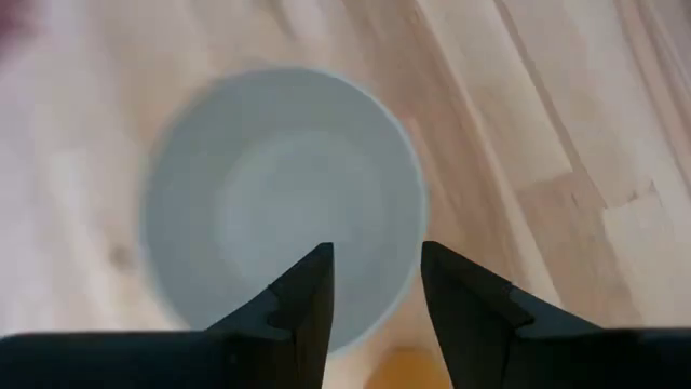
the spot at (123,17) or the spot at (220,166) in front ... The spot at (220,166).
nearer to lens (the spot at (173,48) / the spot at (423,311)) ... The spot at (423,311).
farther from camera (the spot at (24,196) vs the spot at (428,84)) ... The spot at (24,196).
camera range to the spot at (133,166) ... 30.0 cm.
